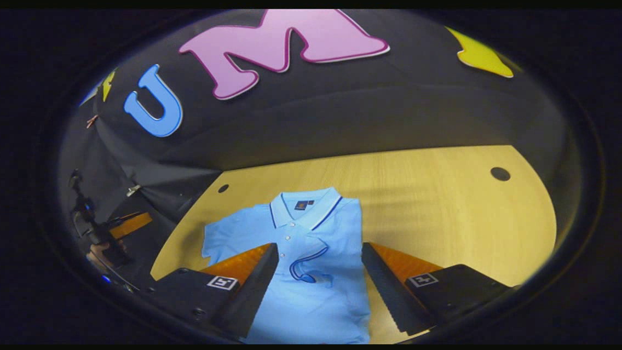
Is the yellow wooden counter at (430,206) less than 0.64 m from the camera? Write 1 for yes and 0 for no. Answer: 1
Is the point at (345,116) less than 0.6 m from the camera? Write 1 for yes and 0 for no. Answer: 1
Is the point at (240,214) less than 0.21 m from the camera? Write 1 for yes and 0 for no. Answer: 0
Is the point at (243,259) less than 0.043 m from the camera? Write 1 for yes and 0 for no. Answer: 0
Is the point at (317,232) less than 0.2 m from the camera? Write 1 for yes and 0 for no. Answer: 0
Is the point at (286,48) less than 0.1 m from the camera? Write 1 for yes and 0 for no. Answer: 0
